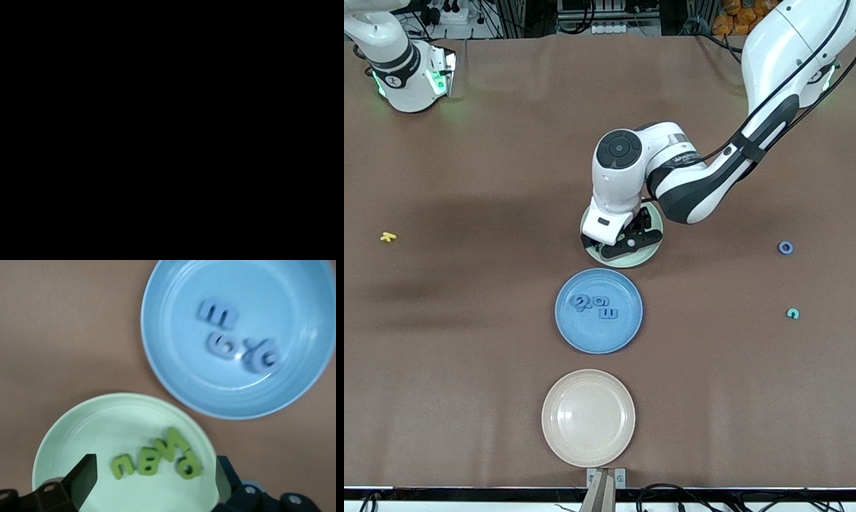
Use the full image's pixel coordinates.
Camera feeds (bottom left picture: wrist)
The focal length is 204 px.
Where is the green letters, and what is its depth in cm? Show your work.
Pixel: (157, 458)
Edge pixels: (145, 474), (152, 448)
Apparent size = sqrt((152 - 145)^2 + (474 - 448)^2) = 27 px
Actual size: about 3.1 cm
Depth = focal length * actual size / apparent size = 204 * 3.1 / 27 = 23.4 cm
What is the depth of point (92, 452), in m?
0.233
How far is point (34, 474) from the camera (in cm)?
21.1
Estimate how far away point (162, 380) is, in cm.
20.4
